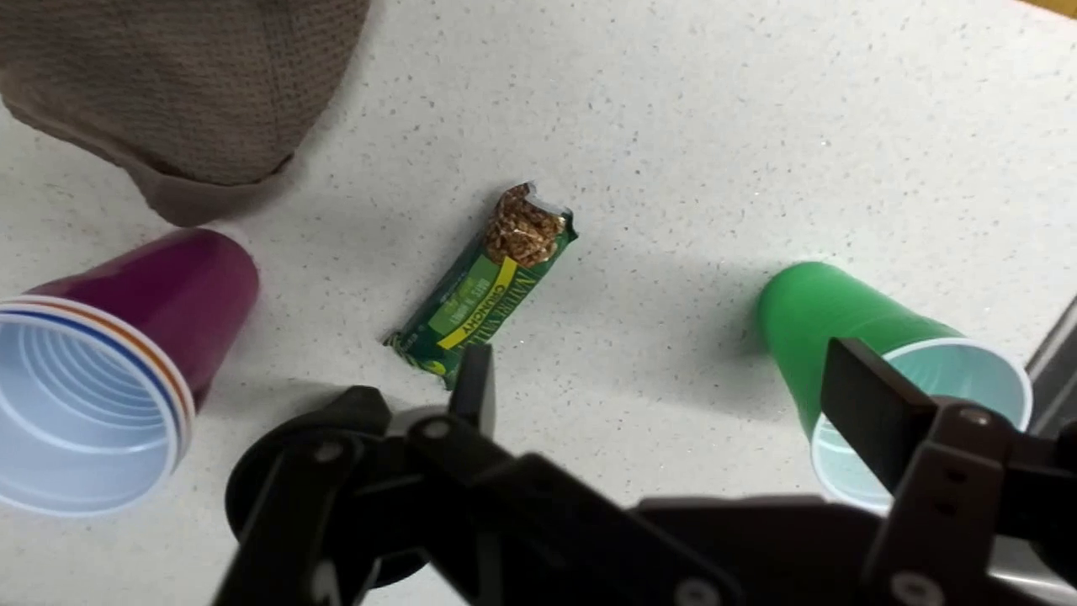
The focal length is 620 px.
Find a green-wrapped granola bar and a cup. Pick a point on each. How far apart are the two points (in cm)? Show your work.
Green-wrapped granola bar: at (488, 286), depth ~ 32.8 cm
Cup: at (840, 311), depth ~ 30.3 cm
Difference in the image plane ~ 17.6 cm
Depth difference = 32.8 - 30.3 = 2.5 cm
Distance = sqrt(difference in the image plane**2 + depth difference**2) = sqrt(17.6**2 + 2.5**2) = 17.8 cm
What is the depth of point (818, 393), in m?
0.280
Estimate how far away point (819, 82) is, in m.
0.313
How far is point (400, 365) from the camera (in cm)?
38.0
